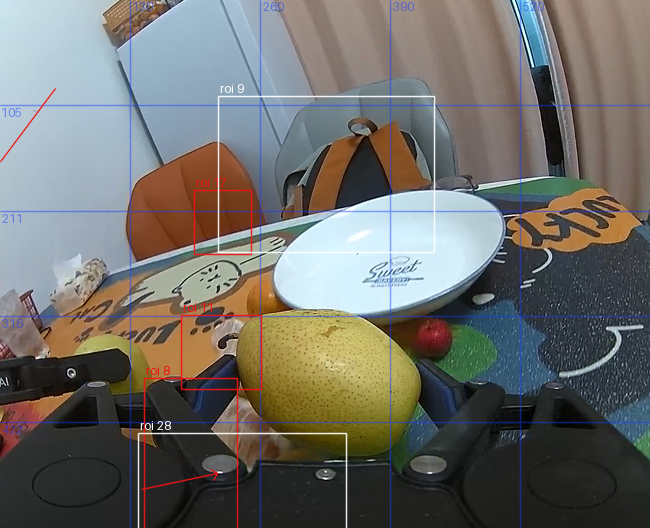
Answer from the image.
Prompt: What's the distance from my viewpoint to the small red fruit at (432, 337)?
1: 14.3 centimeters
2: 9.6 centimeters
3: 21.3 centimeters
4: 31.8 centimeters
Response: 3

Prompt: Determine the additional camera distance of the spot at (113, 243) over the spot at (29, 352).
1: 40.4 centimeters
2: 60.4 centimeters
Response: 2

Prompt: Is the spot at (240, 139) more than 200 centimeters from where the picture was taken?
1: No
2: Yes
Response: 1

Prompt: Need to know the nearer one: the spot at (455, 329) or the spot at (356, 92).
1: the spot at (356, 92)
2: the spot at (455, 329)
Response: 2

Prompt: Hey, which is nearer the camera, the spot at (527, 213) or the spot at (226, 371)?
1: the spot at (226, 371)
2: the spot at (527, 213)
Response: 1

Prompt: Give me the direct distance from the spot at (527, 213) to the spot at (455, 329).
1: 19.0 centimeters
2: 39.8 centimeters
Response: 1

